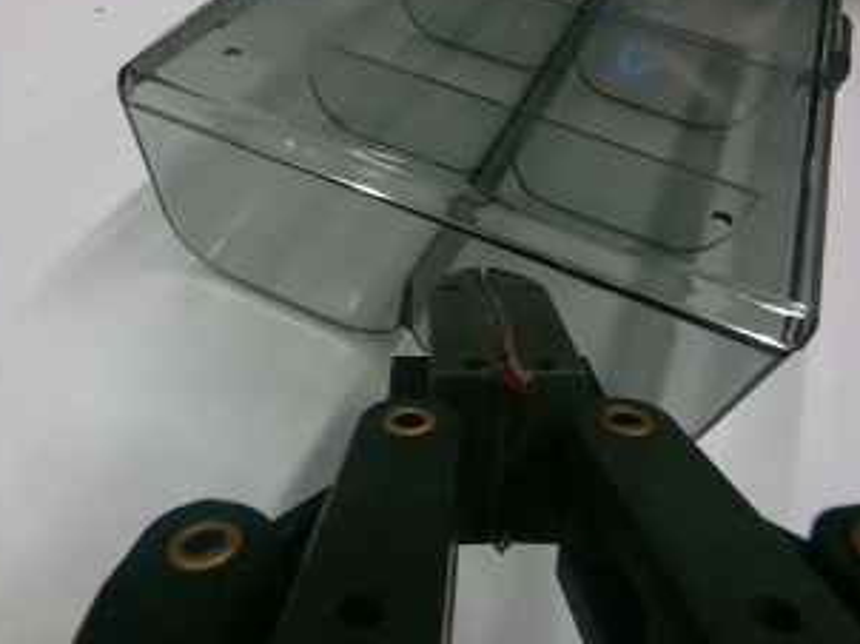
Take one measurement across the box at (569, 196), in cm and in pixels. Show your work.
Actual size ≈ 12.9 cm
Edges: (160, 196), (824, 196)
Apparent size = 824 − 160 = 664 px
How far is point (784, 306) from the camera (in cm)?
9.2
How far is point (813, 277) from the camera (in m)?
0.097
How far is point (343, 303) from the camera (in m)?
0.133
